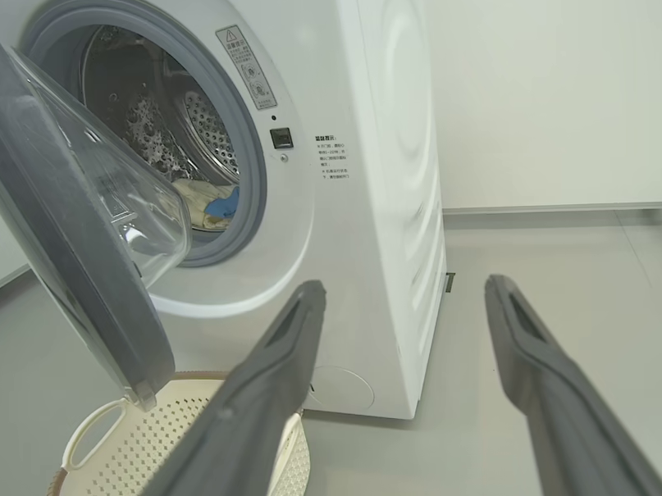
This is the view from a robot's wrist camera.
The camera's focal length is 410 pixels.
How far are the clothes at (207, 195) and the point at (387, 61) from each other? (in cm) Answer in JSON. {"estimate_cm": 34.4}
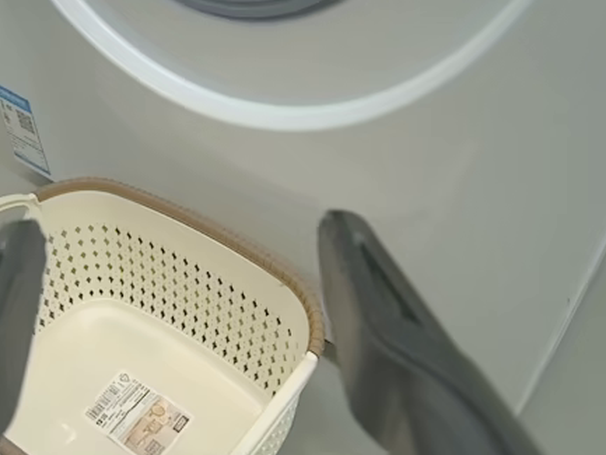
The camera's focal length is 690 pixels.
How far are the point at (461, 297) and the point at (108, 370) from each other? (in cm) Answer in JSON. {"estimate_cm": 30.6}
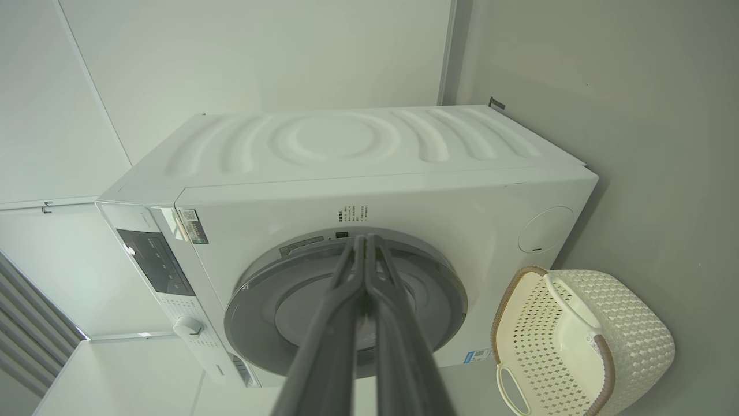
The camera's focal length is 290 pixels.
How far are the door at (276, 300) and the point at (213, 267) from each other? (in cm) Answer in JSON. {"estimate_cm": 11.5}
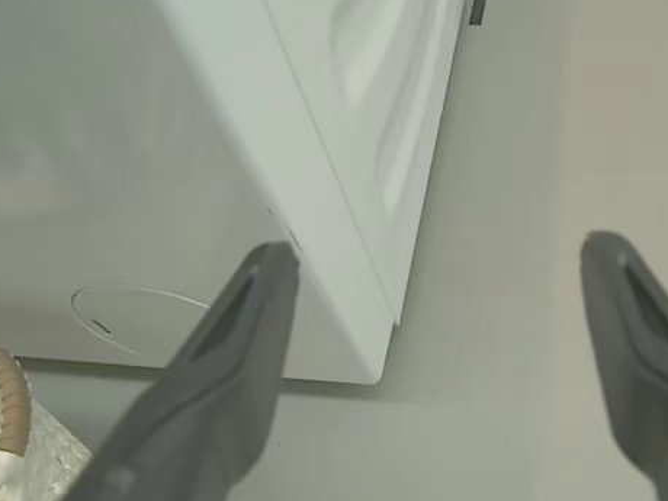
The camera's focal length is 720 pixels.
How far are the point at (246, 233) and the point at (280, 96) from each other? (in cm) Answer in JSON. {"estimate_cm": 6.1}
